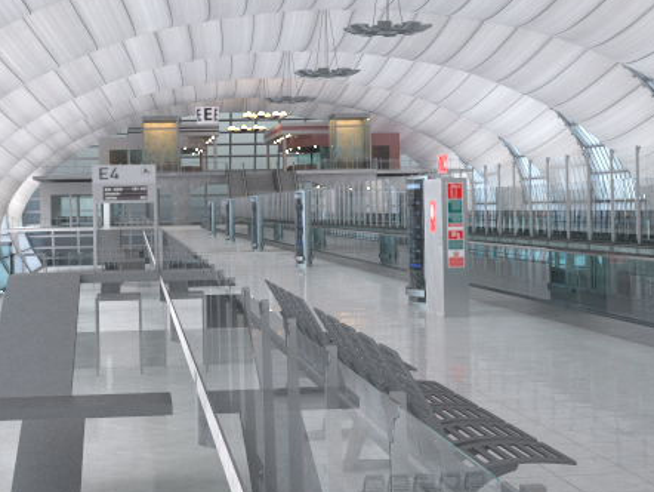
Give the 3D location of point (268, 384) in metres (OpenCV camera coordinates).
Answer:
(-0.24, 0.57, 5.47)

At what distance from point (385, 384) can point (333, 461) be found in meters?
2.51

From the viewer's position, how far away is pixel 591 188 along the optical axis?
65.0ft

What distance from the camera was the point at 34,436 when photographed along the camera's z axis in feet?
96.6

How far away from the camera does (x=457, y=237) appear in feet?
56.7

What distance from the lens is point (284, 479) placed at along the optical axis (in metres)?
4.94

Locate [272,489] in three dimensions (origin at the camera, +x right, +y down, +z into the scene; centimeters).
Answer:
(-22, 99, 539)

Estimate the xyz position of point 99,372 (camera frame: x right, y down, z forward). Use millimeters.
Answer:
(-9098, 5057, 52350)

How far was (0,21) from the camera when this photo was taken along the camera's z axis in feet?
155

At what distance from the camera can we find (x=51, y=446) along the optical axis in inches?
1144

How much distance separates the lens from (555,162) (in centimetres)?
2139

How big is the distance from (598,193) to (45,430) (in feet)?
50.5

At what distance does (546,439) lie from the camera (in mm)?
8296

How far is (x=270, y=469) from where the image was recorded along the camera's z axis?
5496 mm

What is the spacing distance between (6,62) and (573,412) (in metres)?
56.6

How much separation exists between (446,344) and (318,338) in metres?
5.51

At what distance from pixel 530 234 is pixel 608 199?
373cm

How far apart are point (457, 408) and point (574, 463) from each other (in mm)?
1345
